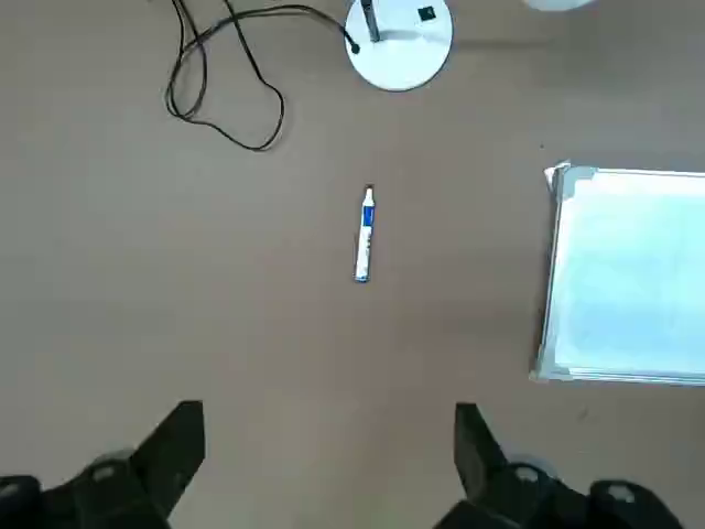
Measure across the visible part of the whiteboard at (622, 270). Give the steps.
True size ≈ 29.1 cm
Opposite edges: (618, 380), (626, 170)
Size in the image = √((626 - 618)² + (380 - 170)²) = 210 px
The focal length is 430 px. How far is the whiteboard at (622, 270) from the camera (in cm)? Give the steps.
Depth = focal length · true size / size in the image = 430 · 29.1 / 210 = 59.6 cm
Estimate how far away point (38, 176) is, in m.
0.611
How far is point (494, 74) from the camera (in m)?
0.566
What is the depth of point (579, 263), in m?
0.582
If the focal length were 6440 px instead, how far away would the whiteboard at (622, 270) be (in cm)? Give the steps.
Depth = focal length · true size / size in the image = 6440 · 29.1 / 210 = 892.4 cm
